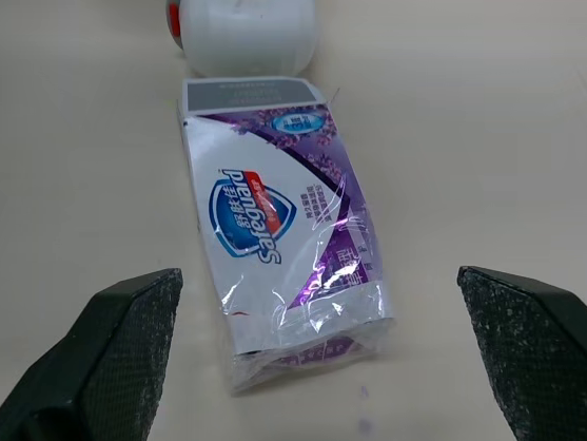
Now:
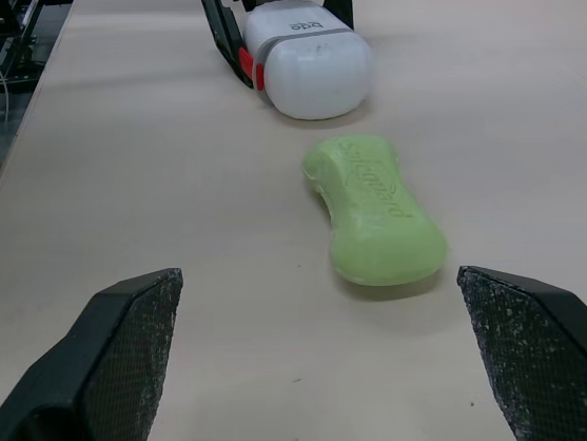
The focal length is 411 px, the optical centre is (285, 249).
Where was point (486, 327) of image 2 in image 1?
on the gripper
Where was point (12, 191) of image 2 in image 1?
out of view
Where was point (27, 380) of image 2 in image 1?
on the gripper
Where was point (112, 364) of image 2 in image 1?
on the gripper
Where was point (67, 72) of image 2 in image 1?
out of view
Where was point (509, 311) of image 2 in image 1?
on the gripper
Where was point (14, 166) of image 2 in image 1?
out of view
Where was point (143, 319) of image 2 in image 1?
on the gripper
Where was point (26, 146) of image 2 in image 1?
out of view
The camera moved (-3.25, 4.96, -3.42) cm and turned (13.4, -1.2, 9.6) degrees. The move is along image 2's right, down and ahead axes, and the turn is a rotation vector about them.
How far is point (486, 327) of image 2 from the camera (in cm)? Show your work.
Same point in image 1: it moves with the camera, so can't triangulate
Depth ≈ 9.2 cm
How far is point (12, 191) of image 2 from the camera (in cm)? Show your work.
Same point in image 1: out of view, so can't triangulate
Depth ≈ 22.3 cm
